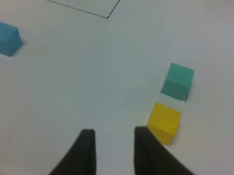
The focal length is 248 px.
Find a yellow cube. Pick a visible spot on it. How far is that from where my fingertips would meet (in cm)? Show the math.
Where the fingertips would meet: at (109, 139), depth: about 12.0 cm
Yellow cube: at (164, 122), depth: about 36.1 cm
Forward = object depth - fingertip depth = 36.1 - 12.0 = 24.1 cm
Right of the fingertips: about 8.4 cm
Down from the fingertips: about 3.5 cm
Distance = sqrt(forward^2 + right^2 + down^2) = sqrt(24.1^2 + 8.4^2 + 3.5^2) = 25.8 cm
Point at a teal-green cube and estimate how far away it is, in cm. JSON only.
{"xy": [179, 82], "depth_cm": 40.6}
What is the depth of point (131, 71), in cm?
46.2
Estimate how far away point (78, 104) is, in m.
0.410
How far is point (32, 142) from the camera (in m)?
0.364
